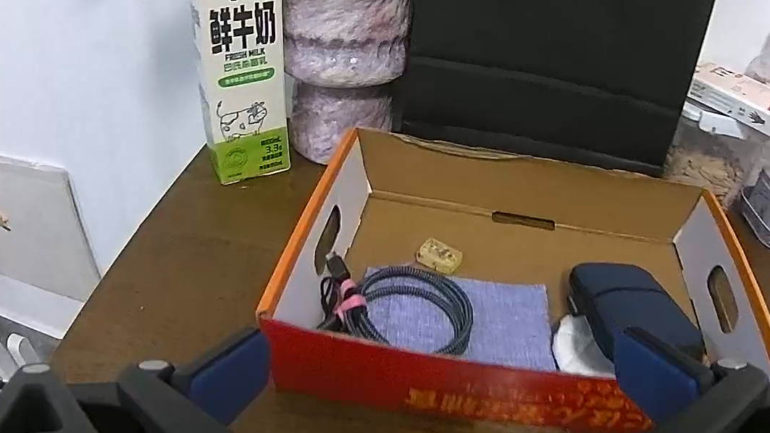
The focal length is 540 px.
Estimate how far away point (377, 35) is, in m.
0.456
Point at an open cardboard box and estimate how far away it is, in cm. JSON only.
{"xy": [522, 393], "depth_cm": 28.9}
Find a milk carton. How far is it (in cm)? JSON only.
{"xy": [240, 56], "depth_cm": 43.1}
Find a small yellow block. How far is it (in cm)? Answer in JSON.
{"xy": [439, 254], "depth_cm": 43.1}
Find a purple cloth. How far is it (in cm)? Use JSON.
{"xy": [490, 331], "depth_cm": 38.0}
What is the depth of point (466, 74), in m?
0.475
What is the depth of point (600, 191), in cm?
47.2
